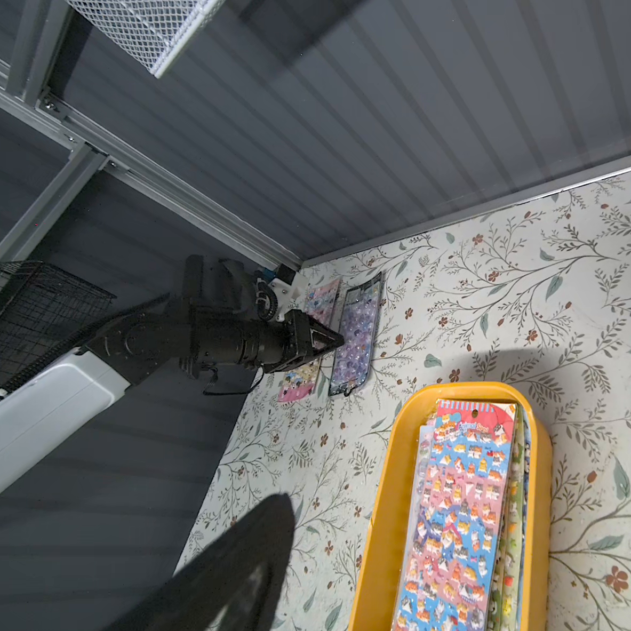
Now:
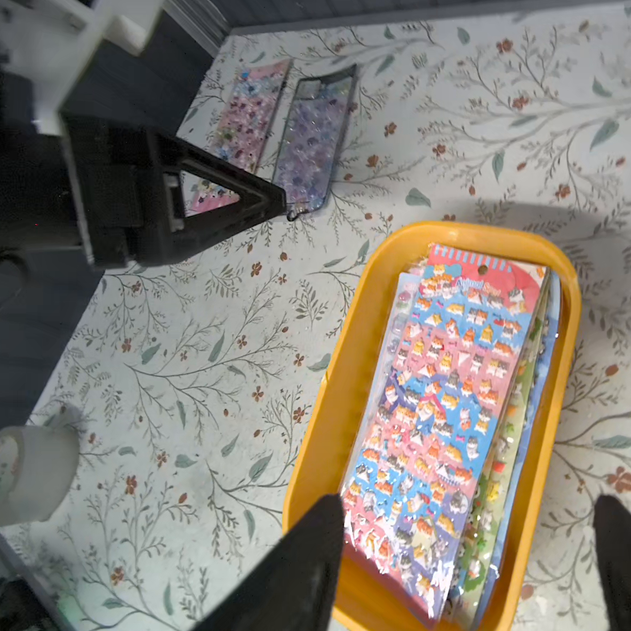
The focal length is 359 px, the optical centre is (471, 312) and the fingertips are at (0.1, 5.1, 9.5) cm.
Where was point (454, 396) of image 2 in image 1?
[466, 522]
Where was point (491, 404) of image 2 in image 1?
[491, 523]
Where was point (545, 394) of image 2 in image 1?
[531, 507]
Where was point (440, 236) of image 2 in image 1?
[442, 393]
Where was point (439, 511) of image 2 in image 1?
[464, 629]
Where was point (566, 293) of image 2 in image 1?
[535, 420]
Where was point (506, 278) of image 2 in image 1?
[491, 417]
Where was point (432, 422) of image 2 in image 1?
[453, 548]
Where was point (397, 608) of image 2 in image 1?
out of view
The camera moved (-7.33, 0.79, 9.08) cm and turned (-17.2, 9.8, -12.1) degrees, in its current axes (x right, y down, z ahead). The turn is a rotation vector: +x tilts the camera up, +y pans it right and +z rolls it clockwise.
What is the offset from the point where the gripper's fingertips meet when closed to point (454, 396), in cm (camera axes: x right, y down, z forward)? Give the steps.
Match in image 1: (466, 522)
Lens distortion: small
Corrected for the turn = (466, 522) rotated by (17.2, -9.8, 12.1) degrees = (378, 388)
Parallax in x = 378 - 454 = -76 px
Pixels from centre = 378 - 471 = -93 px
Depth = (focal length * move right - pixels from centre * move ahead) / parallax = (359 * (-7.33) - (-93) * 9.08) / (-76) = (-2631.47 - (-844.44)) / (-76) = -1787.03 / (-76) = 23.5 cm
Right of the camera: about -1.1 cm
Down from the camera: about 5.2 cm
From the fingertips = (right, down, depth) - fingertips = (-1.1, 5.2, 23.5) - (0.1, 5.1, 9.5) = (-1.2, 0.1, 14.0) cm
Between the fingers? no
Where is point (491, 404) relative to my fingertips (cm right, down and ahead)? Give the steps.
Match in image 1: (491, 523)
Lens distortion: small
Corrected for the turn = (491, 523) rotated by (17.2, -9.8, 12.1) degrees = (401, 392)
Parallax in x = 401 - 491 = -90 px
Pixels from centre = 401 - 471 = -70 px
Depth = (focal length * move right - pixels from centre * move ahead) / parallax = (359 * (-7.33) - (-70) * 9.08) / (-90) = (-2631.47 - (-635.6)) / (-90) = -1995.87 / (-90) = 22.2 cm
Right of the camera: about 1.3 cm
Down from the camera: about 5.3 cm
From the fingertips = (right, down, depth) - fingertips = (1.3, 5.3, 22.2) - (0.1, 5.1, 9.5) = (1.2, 0.2, 12.7) cm
Between the fingers? no
